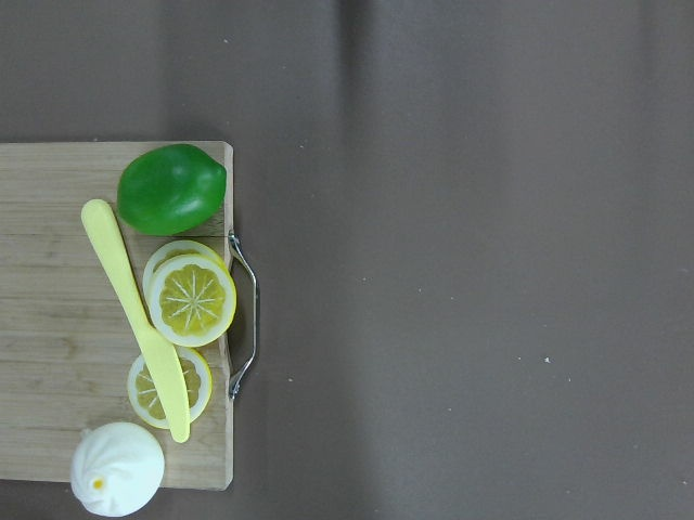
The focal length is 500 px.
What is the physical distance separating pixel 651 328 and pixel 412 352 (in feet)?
0.53

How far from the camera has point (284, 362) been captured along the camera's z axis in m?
0.35

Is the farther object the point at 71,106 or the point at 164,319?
the point at 71,106

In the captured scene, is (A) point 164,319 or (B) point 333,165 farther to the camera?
(B) point 333,165

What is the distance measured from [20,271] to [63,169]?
7.8 centimetres

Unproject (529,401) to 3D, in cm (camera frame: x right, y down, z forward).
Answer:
(12.4, 9.8, 34.3)

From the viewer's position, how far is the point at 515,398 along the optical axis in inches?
13.51

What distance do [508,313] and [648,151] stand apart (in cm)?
14.3

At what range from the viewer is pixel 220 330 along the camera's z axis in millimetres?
324

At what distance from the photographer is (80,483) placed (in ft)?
1.02

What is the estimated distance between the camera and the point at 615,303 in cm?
33.7

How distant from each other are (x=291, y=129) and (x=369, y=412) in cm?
20.5

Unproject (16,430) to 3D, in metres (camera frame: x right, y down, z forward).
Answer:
(-0.234, 0.122, 0.352)

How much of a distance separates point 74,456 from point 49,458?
0.05 meters

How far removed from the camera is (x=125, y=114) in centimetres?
35.8

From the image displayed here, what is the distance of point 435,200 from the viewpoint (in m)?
0.34

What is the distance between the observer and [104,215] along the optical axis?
1.106ft

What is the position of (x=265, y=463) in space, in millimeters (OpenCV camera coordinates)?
(-59, 146, 356)

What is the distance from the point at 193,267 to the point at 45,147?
0.14m

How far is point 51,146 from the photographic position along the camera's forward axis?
34.7 cm
